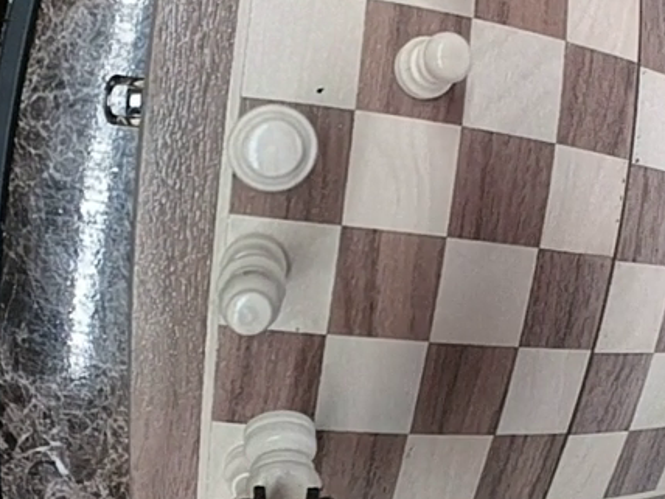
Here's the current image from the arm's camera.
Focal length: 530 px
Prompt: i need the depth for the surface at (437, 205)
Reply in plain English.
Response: Close to 14.3 centimetres.

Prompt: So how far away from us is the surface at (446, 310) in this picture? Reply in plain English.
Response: 14.9 centimetres, roughly.

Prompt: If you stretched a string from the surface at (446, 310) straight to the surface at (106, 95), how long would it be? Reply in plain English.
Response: I'd say 11.3 centimetres.

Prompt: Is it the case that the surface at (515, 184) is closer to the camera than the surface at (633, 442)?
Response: Yes.

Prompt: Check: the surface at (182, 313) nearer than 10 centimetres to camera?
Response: No.

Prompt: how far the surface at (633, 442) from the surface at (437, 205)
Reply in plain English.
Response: ~12.2 centimetres

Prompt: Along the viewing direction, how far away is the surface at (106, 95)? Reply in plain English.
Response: I'd say 13.4 centimetres.

